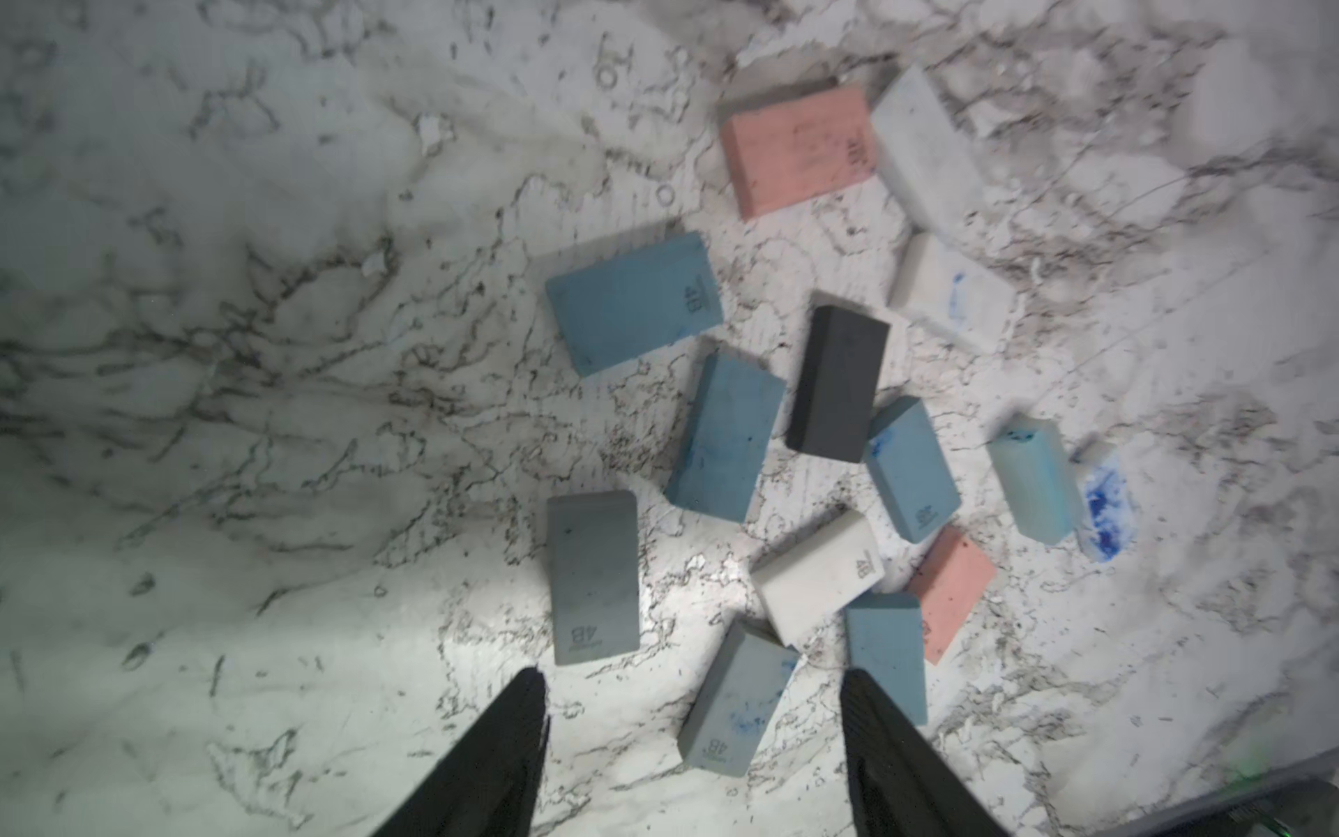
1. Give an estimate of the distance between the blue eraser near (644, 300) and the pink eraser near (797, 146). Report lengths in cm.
6.0
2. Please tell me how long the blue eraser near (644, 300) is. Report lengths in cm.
4.3
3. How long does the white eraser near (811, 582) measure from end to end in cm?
4.3
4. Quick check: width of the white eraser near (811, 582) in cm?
2.6
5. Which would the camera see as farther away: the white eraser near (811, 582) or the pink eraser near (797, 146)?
white eraser
